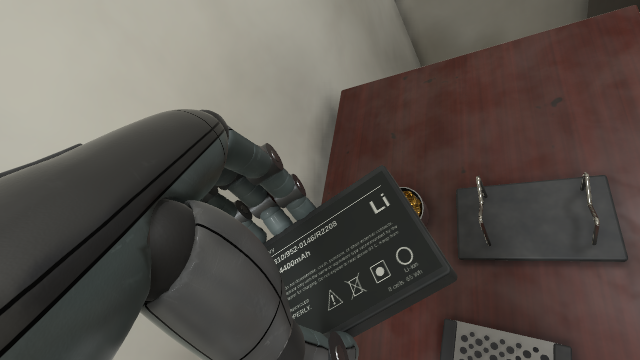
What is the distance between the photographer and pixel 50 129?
0.753ft

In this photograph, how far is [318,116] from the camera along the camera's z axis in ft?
1.777

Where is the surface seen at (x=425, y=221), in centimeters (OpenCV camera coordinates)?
(11.7, 4.6, 36.6)

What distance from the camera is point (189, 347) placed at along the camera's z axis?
0.299 feet

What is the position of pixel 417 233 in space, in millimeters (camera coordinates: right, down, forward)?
(51, 28, 174)

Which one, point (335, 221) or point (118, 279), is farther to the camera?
point (335, 221)

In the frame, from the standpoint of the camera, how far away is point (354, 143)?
49.2 centimetres

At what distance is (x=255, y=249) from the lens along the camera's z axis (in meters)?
0.096

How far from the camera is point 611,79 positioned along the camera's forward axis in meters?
0.346

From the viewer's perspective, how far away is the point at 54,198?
0.064m

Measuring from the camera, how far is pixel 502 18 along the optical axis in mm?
999

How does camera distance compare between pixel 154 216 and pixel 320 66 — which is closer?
pixel 154 216

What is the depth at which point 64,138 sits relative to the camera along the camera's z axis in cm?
23.6

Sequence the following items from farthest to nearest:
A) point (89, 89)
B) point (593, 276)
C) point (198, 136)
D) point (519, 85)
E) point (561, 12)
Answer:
point (561, 12)
point (519, 85)
point (593, 276)
point (89, 89)
point (198, 136)

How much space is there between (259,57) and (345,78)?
0.832 feet

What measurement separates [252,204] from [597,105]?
0.364m

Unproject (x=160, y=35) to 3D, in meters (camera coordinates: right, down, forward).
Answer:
(-0.150, -0.136, 0.311)

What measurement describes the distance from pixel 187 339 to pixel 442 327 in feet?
0.962

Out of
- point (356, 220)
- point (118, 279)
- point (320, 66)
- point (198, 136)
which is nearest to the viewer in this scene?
point (118, 279)

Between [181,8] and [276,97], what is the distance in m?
0.155

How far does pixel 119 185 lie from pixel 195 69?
0.301 metres

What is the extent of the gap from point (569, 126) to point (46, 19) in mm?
471
